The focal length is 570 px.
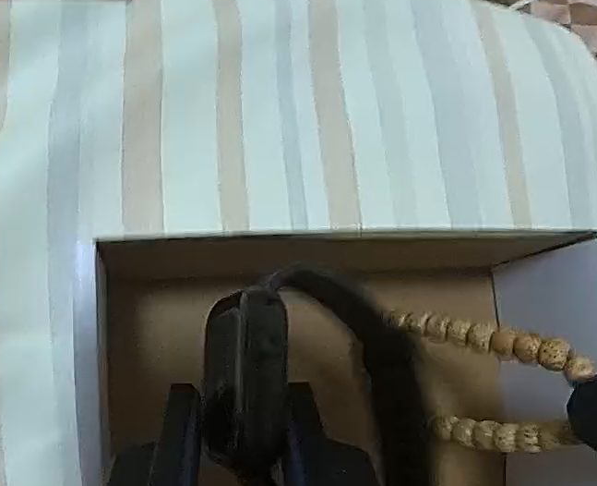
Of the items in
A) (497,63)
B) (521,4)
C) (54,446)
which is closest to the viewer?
(54,446)

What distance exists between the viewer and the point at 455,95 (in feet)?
0.854

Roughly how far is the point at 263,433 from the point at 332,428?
121 millimetres

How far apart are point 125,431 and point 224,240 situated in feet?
0.291

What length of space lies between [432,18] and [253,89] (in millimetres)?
108

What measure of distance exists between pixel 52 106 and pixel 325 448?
6.62 inches

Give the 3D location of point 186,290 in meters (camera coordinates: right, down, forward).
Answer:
(-0.040, 0.017, 0.202)

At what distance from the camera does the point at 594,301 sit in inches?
7.39

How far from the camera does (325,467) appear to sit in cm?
9.0

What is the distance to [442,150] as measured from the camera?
0.253 m

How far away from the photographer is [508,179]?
261 mm

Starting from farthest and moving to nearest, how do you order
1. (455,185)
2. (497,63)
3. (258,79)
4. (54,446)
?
(497,63)
(455,185)
(258,79)
(54,446)

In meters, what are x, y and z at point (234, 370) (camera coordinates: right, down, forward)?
(-0.011, 0.023, 0.101)

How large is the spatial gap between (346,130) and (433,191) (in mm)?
47

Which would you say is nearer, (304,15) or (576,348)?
(576,348)

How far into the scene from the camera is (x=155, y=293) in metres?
0.198

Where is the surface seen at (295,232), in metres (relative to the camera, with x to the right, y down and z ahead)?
(-0.001, -0.003, 0.149)

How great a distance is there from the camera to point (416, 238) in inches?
6.49

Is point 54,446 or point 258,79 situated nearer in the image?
point 54,446

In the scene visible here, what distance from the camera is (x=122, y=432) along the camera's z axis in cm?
18.5

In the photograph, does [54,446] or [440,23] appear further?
[440,23]

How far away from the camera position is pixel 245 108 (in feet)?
0.741

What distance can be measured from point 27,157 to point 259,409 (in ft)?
0.477
